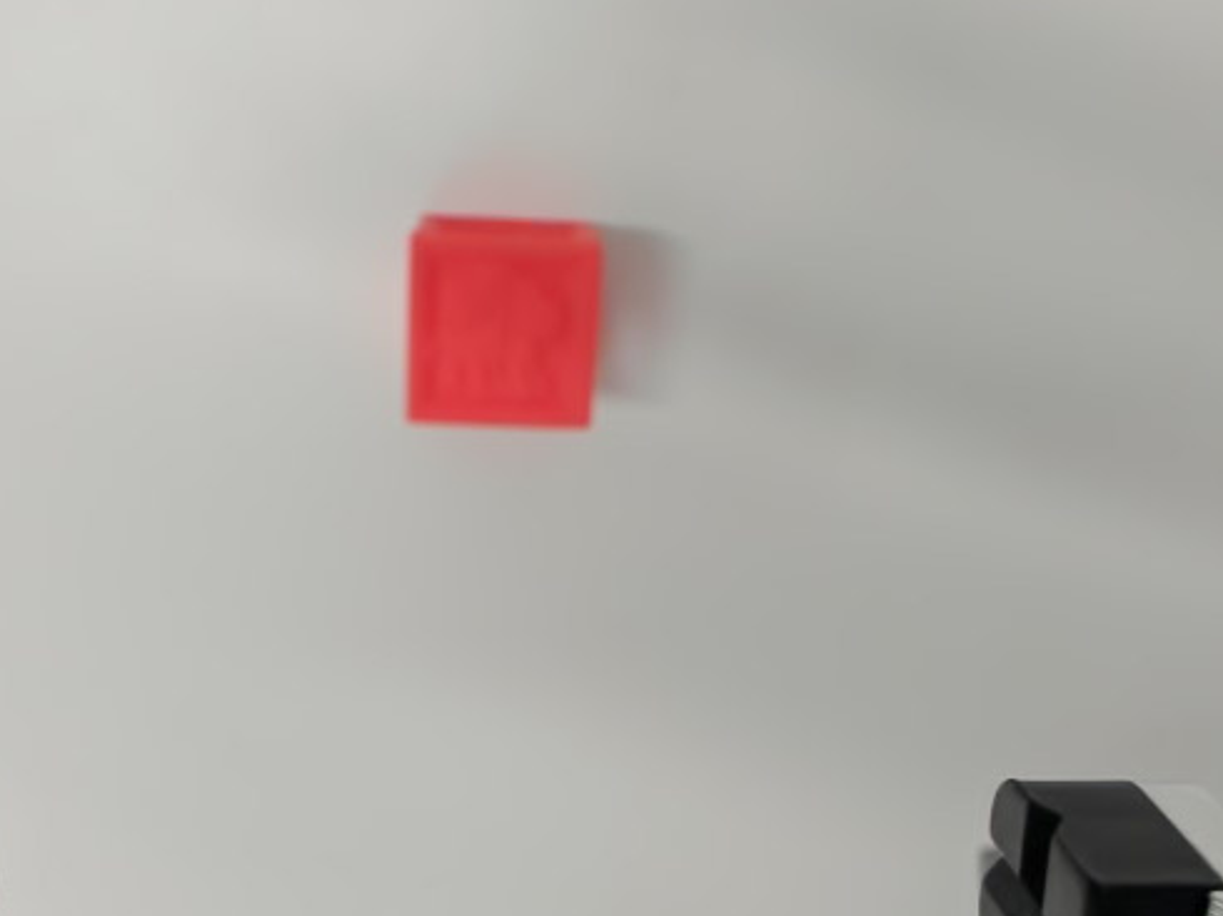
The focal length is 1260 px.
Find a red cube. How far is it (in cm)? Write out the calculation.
Pixel: (505, 293)
Endpoints: (412, 318), (597, 326)
Size in pixels = sqrt((597 - 412)^2 + (326 - 318)^2) = 185 px
Physical size ≈ 5.3 cm
Distance = focal length * physical size / size in pixels = 1260 * 5.3 / 185 = 36.1 cm
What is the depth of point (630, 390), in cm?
41.5
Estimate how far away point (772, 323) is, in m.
0.41
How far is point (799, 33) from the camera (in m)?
0.38
